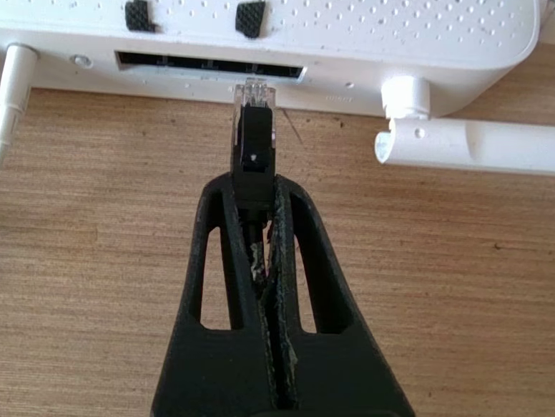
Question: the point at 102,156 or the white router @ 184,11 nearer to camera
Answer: For the point at 102,156 versus the white router @ 184,11, closer to the camera is the white router @ 184,11.

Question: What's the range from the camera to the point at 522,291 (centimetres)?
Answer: The z-distance from the camera to the point at 522,291 is 17.5 centimetres.

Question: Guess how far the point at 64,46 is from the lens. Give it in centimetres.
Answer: Along the camera's viewing axis, the point at 64,46 is 13.8 centimetres out.

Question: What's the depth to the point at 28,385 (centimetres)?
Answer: The depth of the point at 28,385 is 13.7 centimetres.

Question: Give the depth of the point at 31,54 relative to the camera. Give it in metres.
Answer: The range from the camera to the point at 31,54 is 0.138 metres.

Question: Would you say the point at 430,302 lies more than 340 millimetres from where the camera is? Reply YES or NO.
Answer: NO

